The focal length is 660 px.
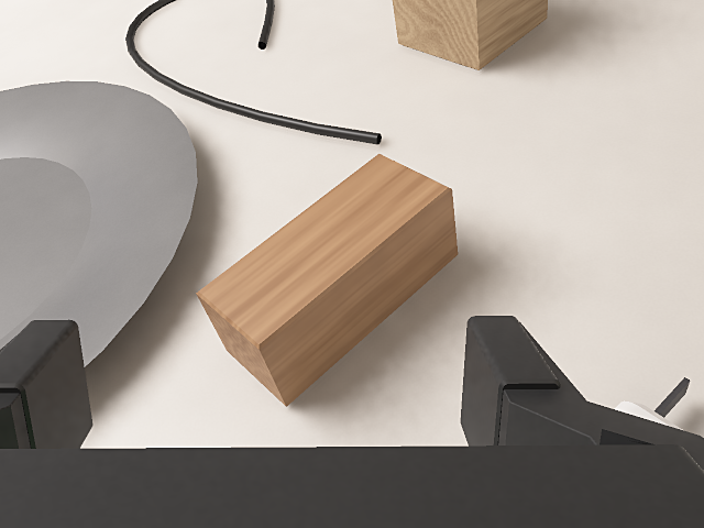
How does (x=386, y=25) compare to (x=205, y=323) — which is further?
(x=386, y=25)

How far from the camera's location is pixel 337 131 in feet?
0.94

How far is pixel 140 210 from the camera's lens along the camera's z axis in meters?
0.26

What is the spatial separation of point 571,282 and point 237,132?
169 millimetres

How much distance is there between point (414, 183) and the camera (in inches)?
8.39

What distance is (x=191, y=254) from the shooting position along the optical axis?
0.26 meters

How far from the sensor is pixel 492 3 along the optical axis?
288 millimetres

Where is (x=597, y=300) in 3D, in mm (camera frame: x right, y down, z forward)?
(76, 11, 209)

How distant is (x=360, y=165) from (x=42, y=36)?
0.28 metres

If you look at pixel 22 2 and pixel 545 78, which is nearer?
pixel 545 78

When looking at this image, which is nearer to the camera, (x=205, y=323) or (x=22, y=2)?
(x=205, y=323)

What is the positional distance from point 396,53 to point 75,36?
22.2 cm

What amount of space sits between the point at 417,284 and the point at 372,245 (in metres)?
0.03

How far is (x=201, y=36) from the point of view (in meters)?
0.38

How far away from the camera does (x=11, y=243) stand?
27.6 centimetres

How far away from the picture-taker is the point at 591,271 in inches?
8.56

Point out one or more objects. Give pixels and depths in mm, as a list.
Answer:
- plate [6,232]: 282 mm
- block [332,275]: 192 mm

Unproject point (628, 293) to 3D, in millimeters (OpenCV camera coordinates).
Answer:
(85, 9, 209)
